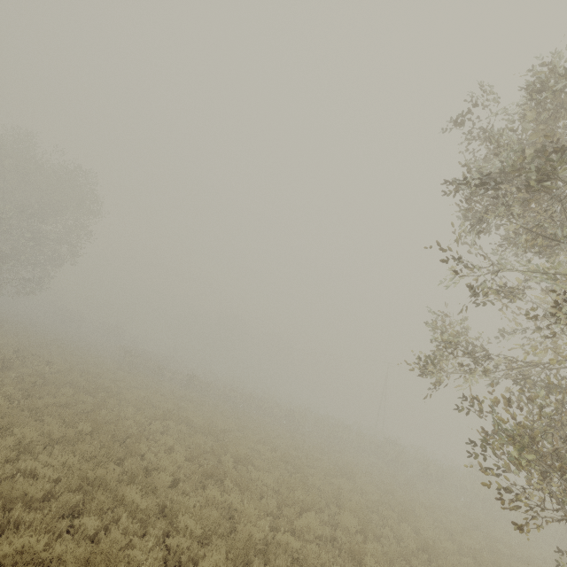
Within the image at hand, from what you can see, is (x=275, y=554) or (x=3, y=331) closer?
(x=275, y=554)

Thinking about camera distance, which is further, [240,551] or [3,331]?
[3,331]

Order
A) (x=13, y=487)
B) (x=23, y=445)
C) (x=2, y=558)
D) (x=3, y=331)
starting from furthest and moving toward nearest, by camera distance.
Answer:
(x=3, y=331) → (x=23, y=445) → (x=13, y=487) → (x=2, y=558)

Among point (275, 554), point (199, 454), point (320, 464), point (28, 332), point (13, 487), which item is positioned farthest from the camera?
point (28, 332)

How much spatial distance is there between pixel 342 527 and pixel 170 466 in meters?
5.51

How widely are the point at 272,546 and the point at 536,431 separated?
6.03 m

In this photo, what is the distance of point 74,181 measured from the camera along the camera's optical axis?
27.4m

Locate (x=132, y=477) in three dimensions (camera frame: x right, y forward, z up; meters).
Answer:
(-4.18, 7.84, -5.35)

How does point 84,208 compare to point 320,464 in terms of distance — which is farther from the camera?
point 84,208

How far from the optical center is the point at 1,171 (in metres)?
25.8

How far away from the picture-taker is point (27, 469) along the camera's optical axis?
21.1 feet

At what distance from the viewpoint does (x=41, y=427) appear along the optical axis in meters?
8.78

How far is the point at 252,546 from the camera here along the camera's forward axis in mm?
6438

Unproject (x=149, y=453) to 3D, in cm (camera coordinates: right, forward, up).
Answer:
(-429, 906, -542)

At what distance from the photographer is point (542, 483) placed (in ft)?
14.3

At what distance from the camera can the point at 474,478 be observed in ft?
77.2

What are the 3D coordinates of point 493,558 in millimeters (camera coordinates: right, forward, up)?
(7544, 10164, -9862)

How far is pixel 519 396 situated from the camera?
23.4 ft

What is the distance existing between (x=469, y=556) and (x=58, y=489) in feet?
44.3

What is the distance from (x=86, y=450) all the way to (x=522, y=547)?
1903 centimetres

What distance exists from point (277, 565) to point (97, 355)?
28265 millimetres

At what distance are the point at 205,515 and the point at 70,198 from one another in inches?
1255

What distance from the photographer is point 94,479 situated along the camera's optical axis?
7.09 m
